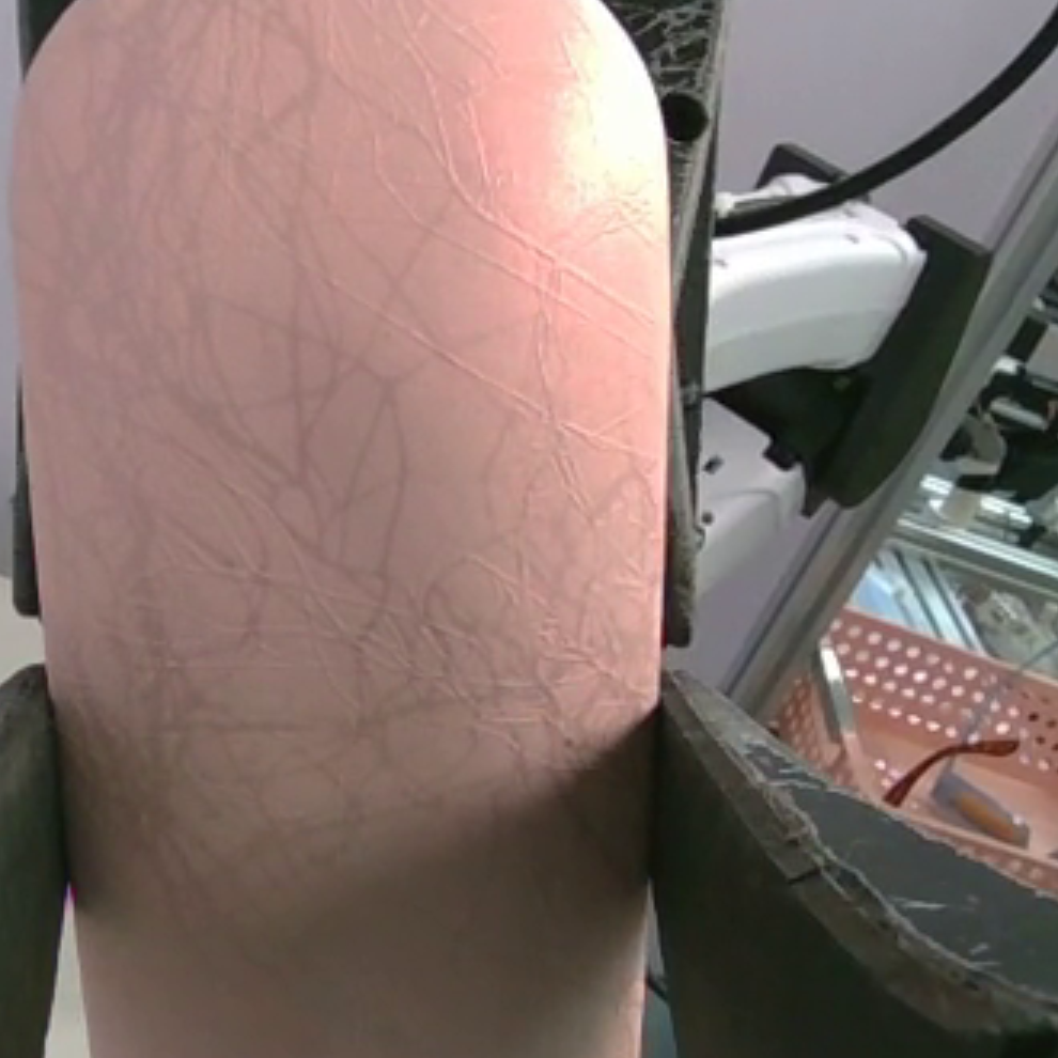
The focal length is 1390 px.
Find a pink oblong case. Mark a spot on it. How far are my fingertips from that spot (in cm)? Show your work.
Where the fingertips would meet: pixel (362, 702), depth ≈ 14.9 cm
Pink oblong case: pixel (338, 142), depth ≈ 11.3 cm
Ahead = object depth − fingertip depth = 11.3 − 14.9 = -3.6 cm
Right of the fingertips ≈ -0.2 cm
Down from the fingertips ≈ -5.0 cm
Distance = √(ahead² + right² + down²) = √((-3.6)² + (-0.2)² + (-5.0)²) = 6.2 cm
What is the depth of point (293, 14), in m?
0.113
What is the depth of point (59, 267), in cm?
12.2
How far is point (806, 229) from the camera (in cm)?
48.8
